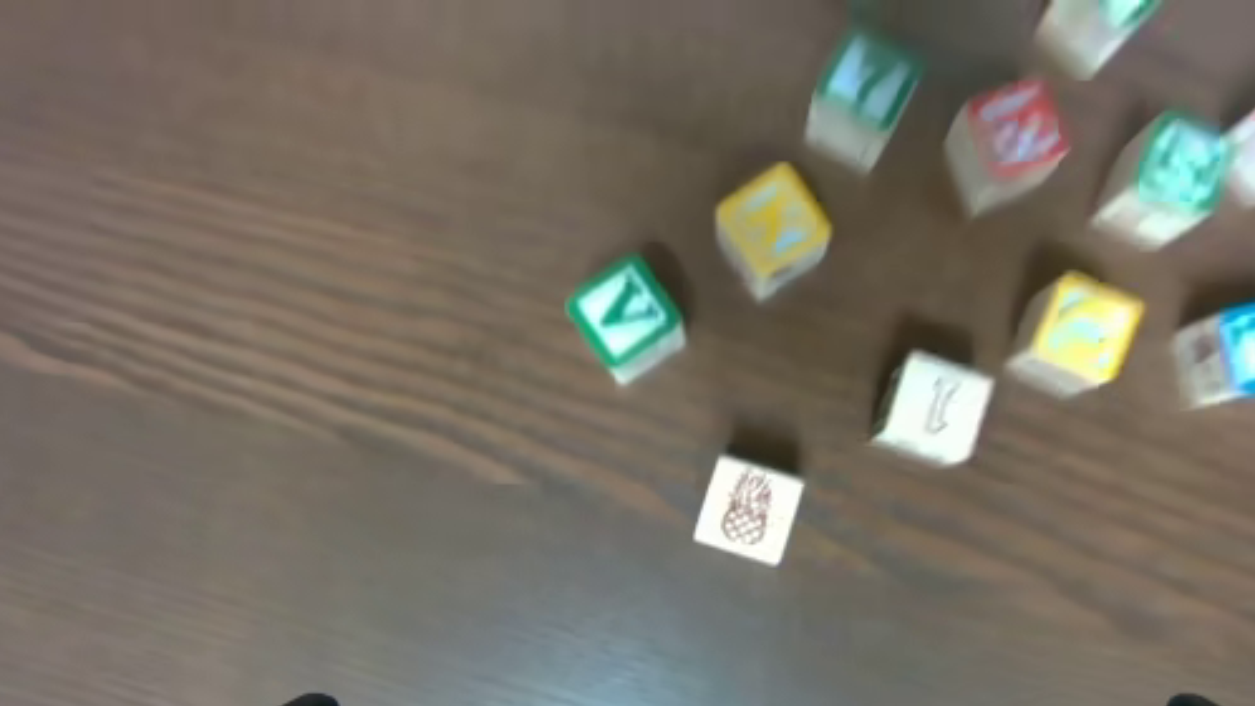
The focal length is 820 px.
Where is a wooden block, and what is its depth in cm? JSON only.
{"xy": [621, 306], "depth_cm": 28.1}
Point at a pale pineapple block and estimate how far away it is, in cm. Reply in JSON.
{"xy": [754, 492], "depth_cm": 27.7}
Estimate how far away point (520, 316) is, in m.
0.312
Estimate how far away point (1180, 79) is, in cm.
32.0
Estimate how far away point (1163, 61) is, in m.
0.321
